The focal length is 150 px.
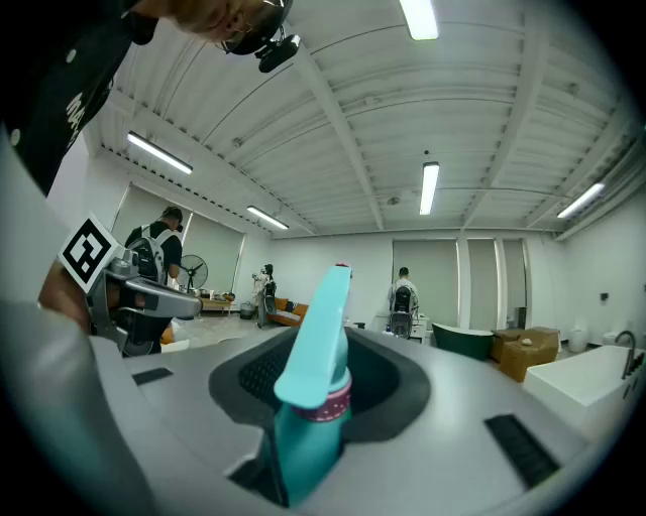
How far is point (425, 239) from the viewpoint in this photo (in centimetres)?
323.2

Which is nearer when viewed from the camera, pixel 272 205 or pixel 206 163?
pixel 206 163

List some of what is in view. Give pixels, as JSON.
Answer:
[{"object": "teal spray bottle", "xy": [311, 403]}]

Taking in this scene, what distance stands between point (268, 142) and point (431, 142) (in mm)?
2011

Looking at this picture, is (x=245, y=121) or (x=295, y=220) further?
(x=295, y=220)

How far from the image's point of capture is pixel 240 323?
3.313 m

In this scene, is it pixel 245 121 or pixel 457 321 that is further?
pixel 457 321

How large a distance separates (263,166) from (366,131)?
5.303 feet

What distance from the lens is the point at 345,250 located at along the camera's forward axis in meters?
4.079

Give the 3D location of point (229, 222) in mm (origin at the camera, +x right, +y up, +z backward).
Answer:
(-2810, 971, -4039)

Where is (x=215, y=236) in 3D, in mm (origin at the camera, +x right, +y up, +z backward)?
(-3168, 540, -3863)

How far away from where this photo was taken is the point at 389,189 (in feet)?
7.750

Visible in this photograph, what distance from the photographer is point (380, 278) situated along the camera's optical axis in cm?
351.6

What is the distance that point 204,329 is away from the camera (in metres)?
2.334

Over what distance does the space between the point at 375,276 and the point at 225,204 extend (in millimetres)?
4266

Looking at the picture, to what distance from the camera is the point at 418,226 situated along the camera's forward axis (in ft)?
10.225

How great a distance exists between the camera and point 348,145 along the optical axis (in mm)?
1466

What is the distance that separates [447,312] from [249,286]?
546.8 centimetres
